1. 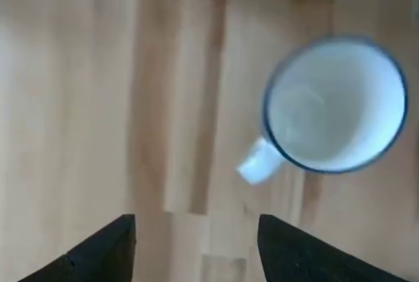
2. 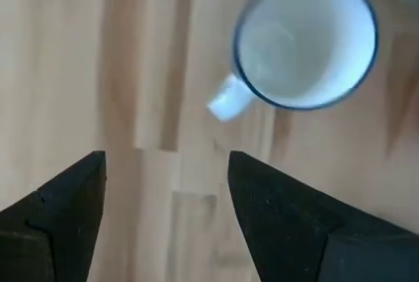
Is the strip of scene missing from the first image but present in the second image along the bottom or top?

bottom

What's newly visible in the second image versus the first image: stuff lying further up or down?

down

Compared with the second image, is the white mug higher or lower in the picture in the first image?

lower

